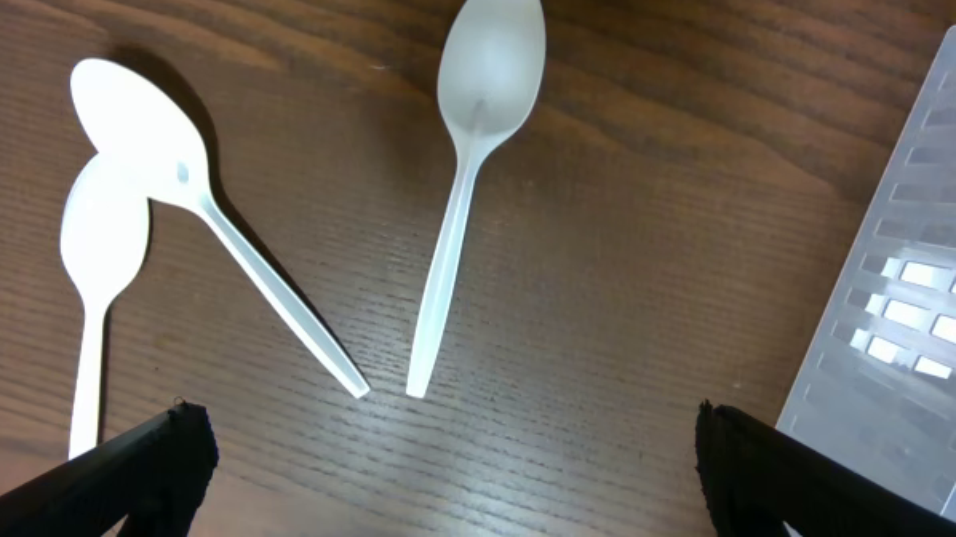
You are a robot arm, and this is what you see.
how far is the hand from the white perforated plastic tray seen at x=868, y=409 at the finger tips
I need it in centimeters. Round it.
The white perforated plastic tray seen at x=868, y=409 is 17 cm away.
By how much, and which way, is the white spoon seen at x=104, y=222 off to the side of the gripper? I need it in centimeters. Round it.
For the white spoon seen at x=104, y=222: 14 cm to the left.
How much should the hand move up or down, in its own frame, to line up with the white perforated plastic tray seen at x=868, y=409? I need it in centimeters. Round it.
The TCP, moving up or down in the gripper frame to center on the white perforated plastic tray seen at x=868, y=409, needs to go 5 cm down.
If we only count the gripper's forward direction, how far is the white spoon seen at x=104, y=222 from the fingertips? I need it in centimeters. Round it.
13 cm or so.
